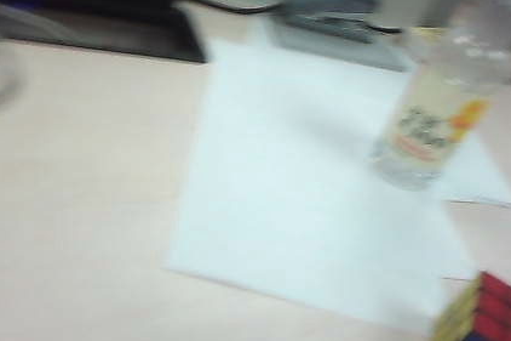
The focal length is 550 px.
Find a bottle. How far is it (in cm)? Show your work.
Position in the image: (443, 101)
Opposite edges: (434, 49), (492, 92)
Apparent size = sqrt((492 - 434)**2 + (92 - 49)**2) = 72 px
Physical size ~ 5.7 cm
Depth = focal length * physical size / apparent size = 550 * 5.7 / 72 = 43.5 cm
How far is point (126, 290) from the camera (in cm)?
33.1
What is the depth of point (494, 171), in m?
0.58
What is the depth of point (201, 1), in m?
0.67
